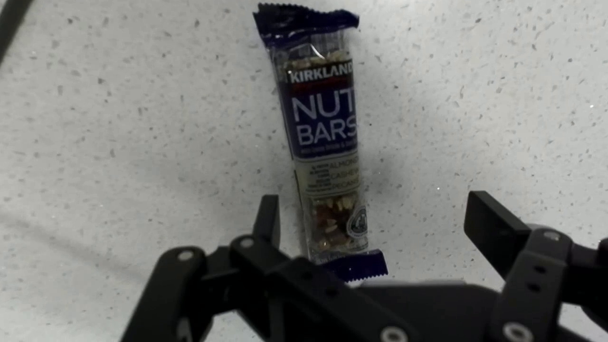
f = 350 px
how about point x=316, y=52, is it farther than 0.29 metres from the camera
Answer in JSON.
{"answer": false}
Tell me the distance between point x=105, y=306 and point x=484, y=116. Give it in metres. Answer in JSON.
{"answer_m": 0.26}
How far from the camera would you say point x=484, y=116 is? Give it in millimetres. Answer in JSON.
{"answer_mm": 200}
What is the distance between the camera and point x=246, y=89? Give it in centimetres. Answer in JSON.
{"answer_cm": 18}
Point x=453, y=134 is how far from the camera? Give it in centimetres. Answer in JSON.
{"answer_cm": 20}
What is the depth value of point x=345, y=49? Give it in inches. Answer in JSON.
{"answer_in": 6}
